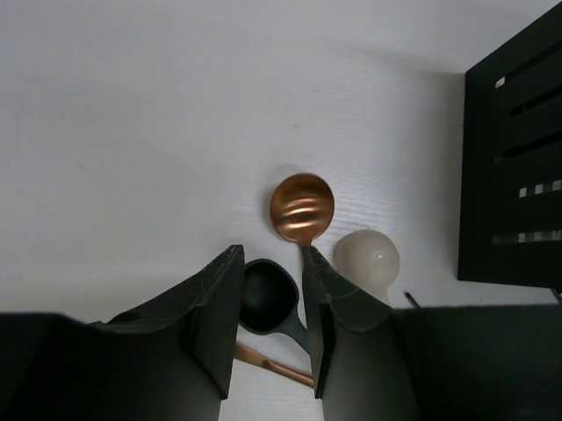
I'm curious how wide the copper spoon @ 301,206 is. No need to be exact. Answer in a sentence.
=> The copper spoon @ 301,206 is roughly 5 cm across.
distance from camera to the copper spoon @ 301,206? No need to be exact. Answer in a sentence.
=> The copper spoon @ 301,206 has a depth from the camera of 24 cm.
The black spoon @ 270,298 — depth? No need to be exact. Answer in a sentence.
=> In this image, the depth of the black spoon @ 270,298 is roughly 23 cm.
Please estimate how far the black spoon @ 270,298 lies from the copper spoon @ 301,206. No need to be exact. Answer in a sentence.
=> The distance separating the black spoon @ 270,298 and the copper spoon @ 301,206 is roughly 7 cm.
